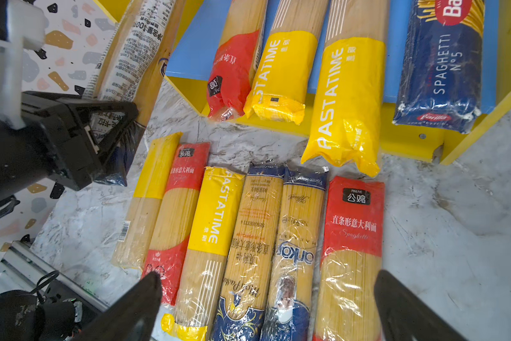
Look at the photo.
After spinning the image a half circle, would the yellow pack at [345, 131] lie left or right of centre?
Left

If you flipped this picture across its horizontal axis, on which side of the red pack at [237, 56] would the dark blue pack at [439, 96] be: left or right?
Right

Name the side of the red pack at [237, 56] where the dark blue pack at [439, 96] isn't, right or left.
Left

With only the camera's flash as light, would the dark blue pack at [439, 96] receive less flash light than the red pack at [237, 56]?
No

